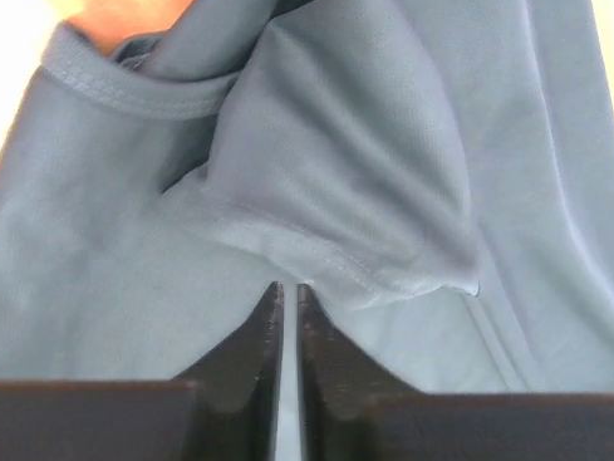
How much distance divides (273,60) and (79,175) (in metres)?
0.072

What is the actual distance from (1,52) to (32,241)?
5.7 cm

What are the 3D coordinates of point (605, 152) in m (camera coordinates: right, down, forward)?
(0.156, -0.041, 0.259)

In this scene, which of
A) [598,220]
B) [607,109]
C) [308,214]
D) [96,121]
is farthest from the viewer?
[598,220]

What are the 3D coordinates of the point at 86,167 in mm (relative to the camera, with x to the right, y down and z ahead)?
(-68, -19, 149)

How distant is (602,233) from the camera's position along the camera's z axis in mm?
287

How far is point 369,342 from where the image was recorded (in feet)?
0.813

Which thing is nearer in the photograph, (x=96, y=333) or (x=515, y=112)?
(x=96, y=333)

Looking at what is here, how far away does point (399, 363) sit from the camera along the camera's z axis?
26.3 centimetres

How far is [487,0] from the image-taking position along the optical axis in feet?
0.639

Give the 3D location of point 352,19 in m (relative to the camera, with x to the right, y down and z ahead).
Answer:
(0.015, -0.072, 0.167)

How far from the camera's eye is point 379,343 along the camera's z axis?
25.1 centimetres

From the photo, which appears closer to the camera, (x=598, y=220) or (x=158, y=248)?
(x=158, y=248)

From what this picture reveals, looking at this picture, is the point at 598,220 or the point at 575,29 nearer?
the point at 575,29

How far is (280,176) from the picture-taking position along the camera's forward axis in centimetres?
18.8

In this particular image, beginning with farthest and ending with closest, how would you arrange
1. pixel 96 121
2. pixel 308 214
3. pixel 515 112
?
1. pixel 515 112
2. pixel 308 214
3. pixel 96 121

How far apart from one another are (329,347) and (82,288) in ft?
0.385

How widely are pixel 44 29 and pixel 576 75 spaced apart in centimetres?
22.1

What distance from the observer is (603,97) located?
24.2cm

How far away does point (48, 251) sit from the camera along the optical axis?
0.518ft

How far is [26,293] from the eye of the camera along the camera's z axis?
0.531ft

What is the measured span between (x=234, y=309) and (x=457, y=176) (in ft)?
0.381

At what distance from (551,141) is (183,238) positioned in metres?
0.180
